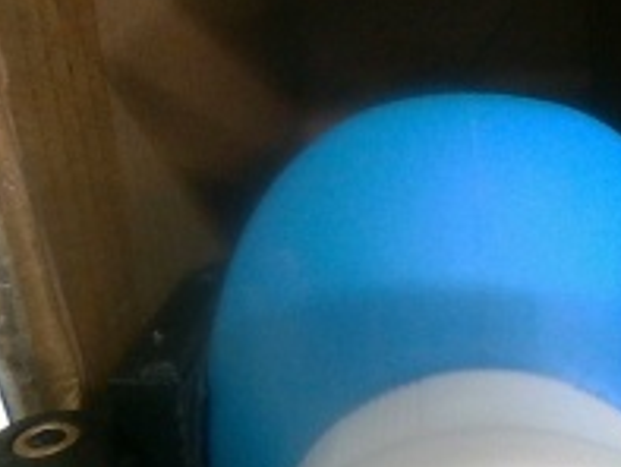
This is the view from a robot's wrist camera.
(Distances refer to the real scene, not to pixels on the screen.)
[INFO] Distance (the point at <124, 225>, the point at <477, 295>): 0.040 m.
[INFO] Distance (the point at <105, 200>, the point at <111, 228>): 0.003 m.
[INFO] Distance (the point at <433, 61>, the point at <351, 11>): 0.029 m.
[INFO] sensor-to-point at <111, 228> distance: 0.075 m.
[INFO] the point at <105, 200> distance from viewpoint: 0.074 m.
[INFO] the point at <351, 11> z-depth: 0.210 m.
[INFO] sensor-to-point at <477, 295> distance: 0.067 m.
